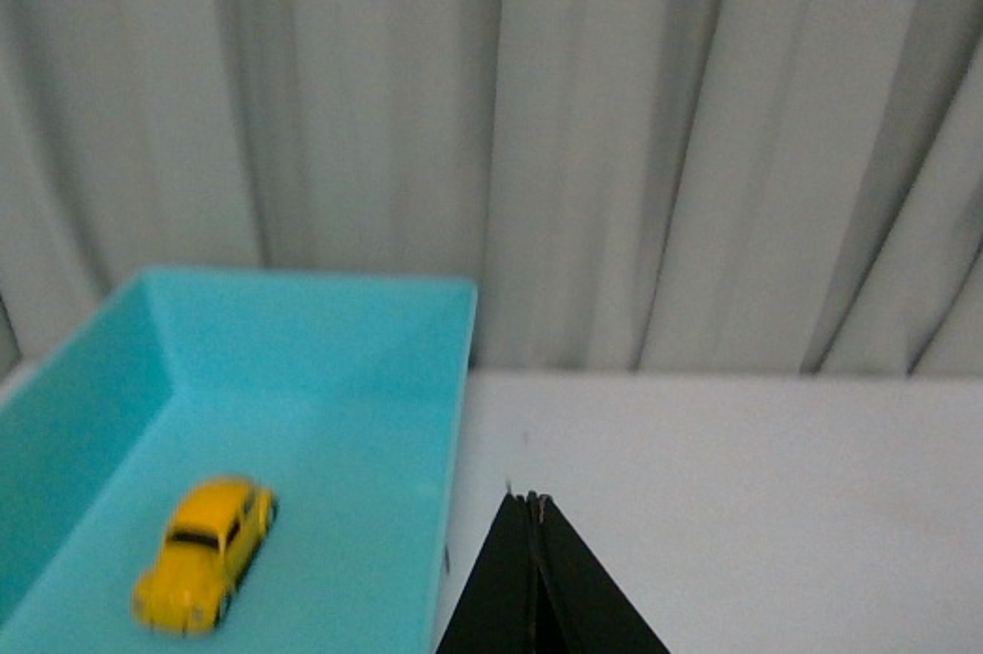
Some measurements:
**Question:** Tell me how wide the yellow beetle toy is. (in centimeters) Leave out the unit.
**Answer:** 4.5

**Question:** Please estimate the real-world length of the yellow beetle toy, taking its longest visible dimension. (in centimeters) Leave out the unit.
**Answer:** 8.9

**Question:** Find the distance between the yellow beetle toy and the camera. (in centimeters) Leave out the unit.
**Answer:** 38.7

